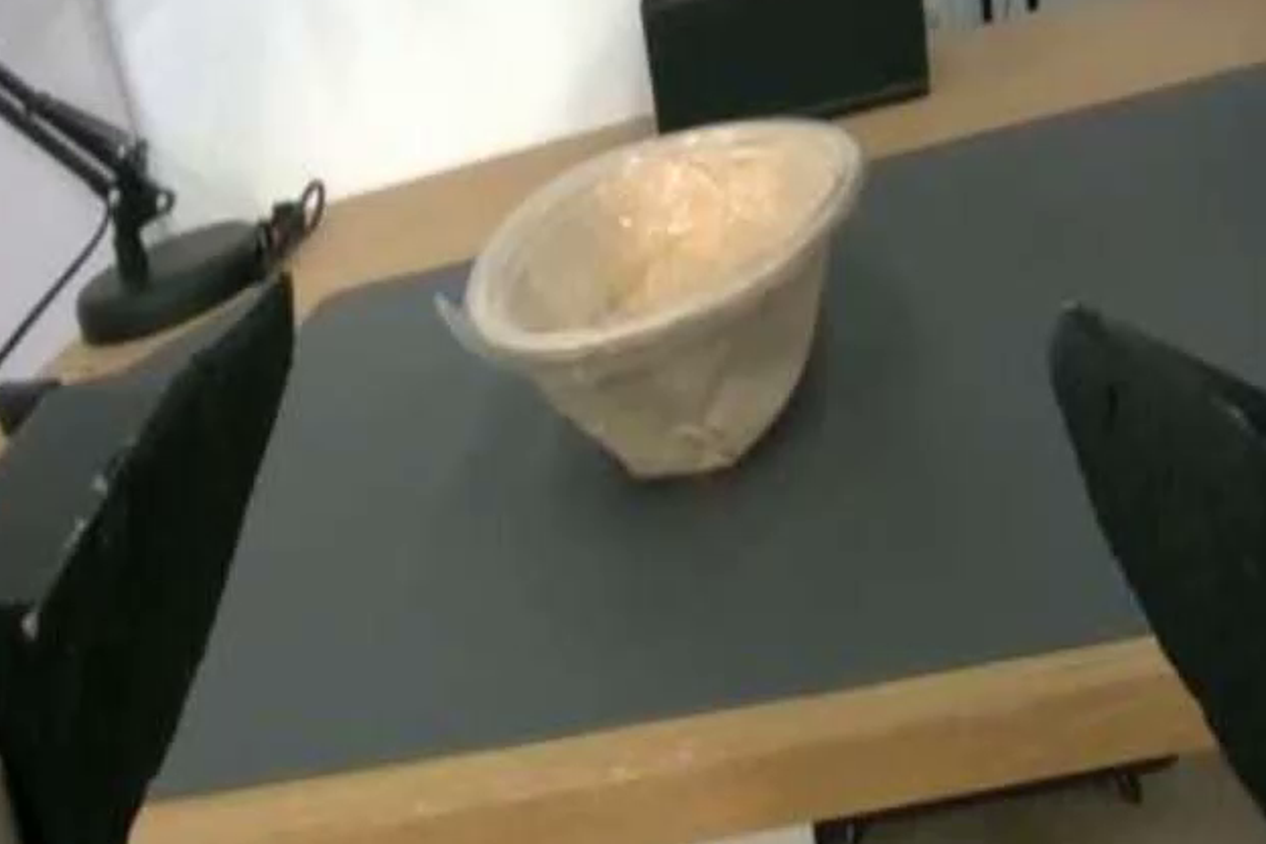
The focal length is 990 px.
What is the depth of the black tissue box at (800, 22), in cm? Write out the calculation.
Actual size ≈ 19.3 cm
Edge pixels: (647, 45), (922, 4)
Size in the image = √((922 − 647)² + (45 − 4)²) = 278 px
Distance = focal length × actual size ÷ size in the image = 990 × 19.3 ÷ 278 = 68.7 cm
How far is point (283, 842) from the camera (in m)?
0.304
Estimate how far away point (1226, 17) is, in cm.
66.0
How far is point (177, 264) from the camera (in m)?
0.752
